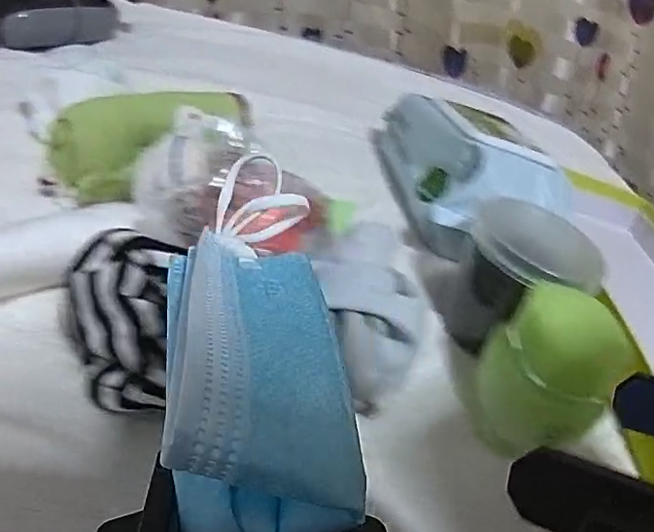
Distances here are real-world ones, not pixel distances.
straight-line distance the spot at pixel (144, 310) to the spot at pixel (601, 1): 88 cm
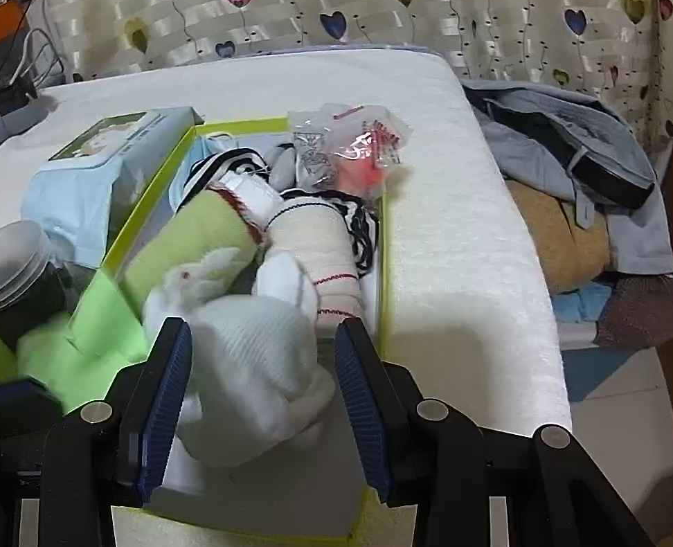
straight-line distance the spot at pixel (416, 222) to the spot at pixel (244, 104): 25 cm
